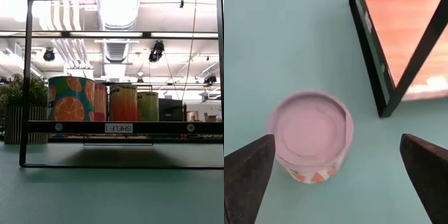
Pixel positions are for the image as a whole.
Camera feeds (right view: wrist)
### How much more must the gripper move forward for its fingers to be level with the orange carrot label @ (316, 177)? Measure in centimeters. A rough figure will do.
I'd say 3 centimeters.

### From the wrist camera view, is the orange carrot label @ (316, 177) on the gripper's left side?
Yes.

